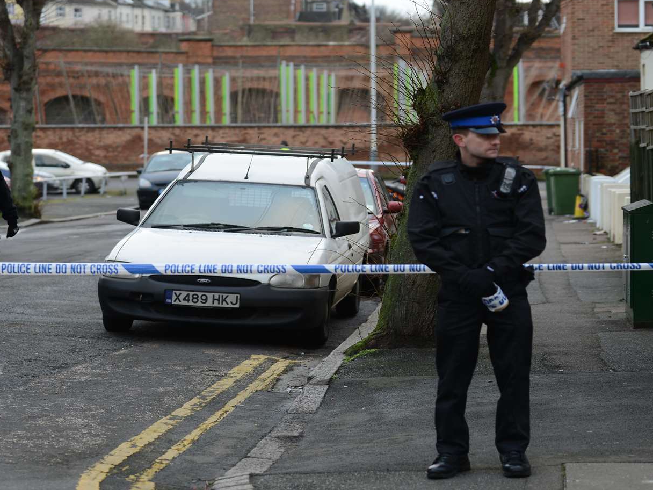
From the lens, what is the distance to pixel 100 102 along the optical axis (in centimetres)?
6392

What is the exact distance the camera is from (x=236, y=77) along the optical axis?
2483 inches

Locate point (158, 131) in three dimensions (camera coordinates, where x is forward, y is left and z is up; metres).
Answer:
(60.14, 8.33, 5.62)

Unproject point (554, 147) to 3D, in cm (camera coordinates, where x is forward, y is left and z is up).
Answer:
(5689, -1056, 451)

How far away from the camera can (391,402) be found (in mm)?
7816

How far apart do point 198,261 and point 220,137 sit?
50028 mm

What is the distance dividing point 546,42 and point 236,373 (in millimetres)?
61003

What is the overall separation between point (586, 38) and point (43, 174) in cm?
1831

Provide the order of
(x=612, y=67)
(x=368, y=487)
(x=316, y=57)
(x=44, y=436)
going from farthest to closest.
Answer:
(x=316, y=57) → (x=612, y=67) → (x=44, y=436) → (x=368, y=487)

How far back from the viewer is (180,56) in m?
69.4

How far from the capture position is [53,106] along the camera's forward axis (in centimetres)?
6693

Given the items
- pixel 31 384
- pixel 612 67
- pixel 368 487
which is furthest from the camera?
pixel 612 67

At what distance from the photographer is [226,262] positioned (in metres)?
10.3

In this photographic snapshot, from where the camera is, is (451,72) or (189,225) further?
(189,225)

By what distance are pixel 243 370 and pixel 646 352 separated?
10.0 ft

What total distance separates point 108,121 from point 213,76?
19.4 feet

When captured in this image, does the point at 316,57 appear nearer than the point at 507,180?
No

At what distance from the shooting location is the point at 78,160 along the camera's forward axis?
142 ft

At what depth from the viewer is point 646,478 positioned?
18.6ft

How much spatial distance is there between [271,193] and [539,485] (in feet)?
21.4

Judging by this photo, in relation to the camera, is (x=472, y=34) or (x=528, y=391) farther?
(x=472, y=34)

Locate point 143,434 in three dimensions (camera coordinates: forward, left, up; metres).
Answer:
(7.21, 1.09, -1.13)

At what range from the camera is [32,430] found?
7.12m
